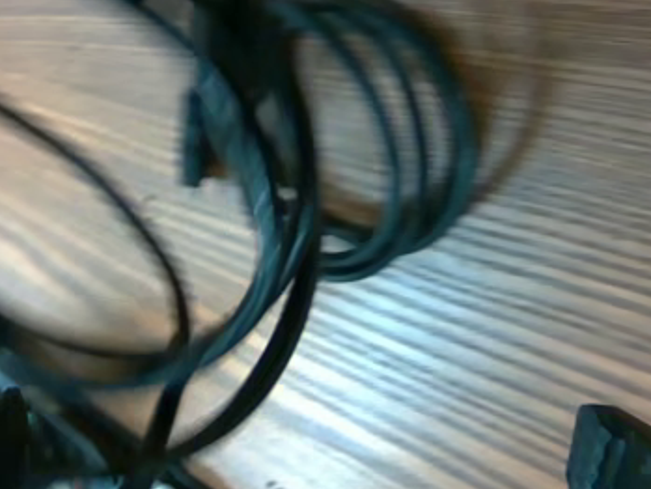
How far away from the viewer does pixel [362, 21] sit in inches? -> 7.6 inches
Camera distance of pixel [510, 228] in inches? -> 7.5 inches
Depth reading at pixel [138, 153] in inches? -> 11.6 inches
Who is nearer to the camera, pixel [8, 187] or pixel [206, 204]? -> pixel [206, 204]
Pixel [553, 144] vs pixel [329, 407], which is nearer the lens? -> pixel [553, 144]
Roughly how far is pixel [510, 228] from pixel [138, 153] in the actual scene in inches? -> 7.3 inches
